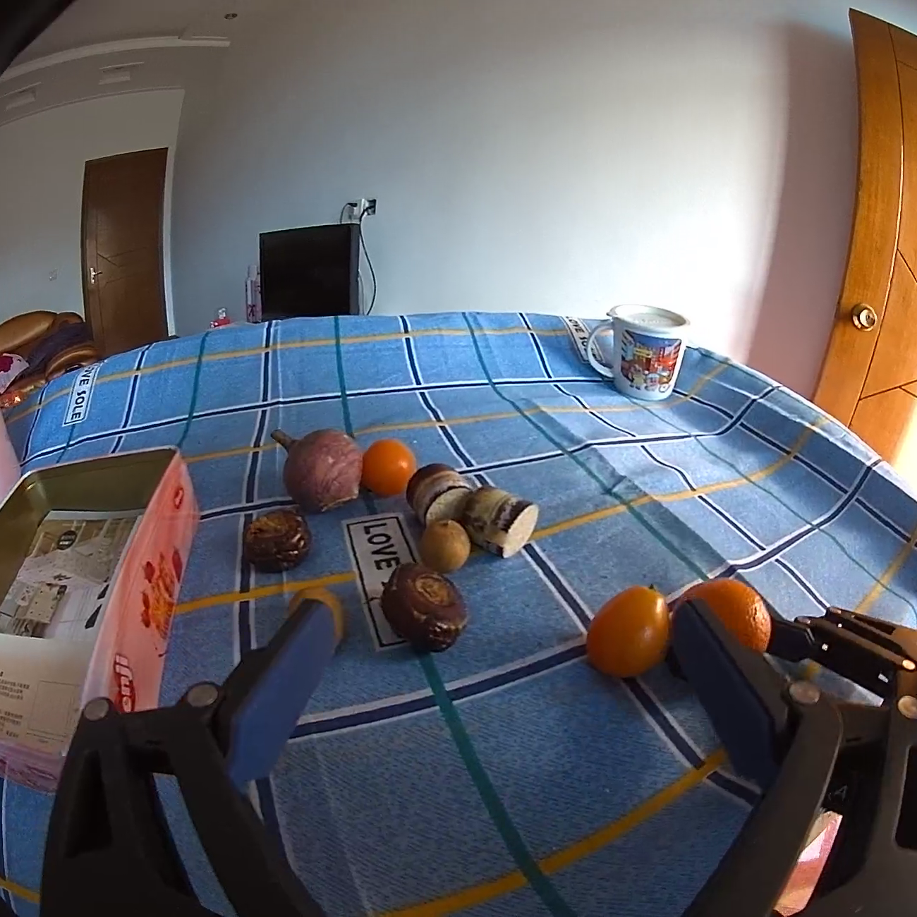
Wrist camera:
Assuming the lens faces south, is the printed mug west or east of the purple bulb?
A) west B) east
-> A
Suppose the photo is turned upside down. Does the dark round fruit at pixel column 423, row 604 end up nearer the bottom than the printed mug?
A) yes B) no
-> B
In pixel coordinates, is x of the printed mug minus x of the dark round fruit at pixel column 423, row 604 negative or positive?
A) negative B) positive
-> B
